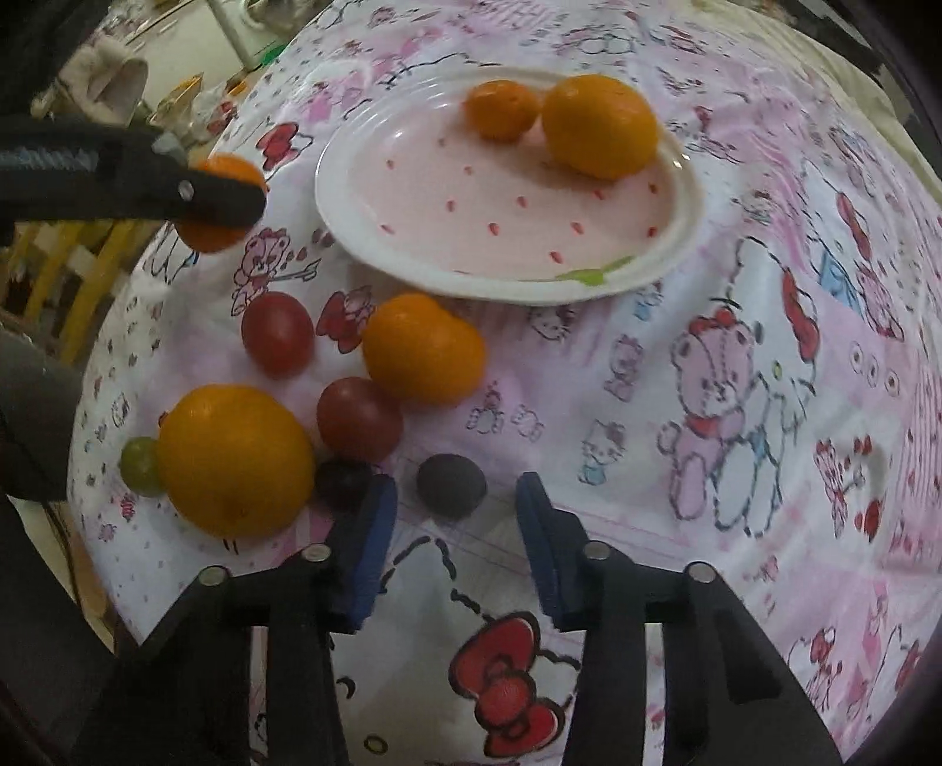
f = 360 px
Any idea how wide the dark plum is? 2.5 centimetres
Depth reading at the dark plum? 12.5 centimetres
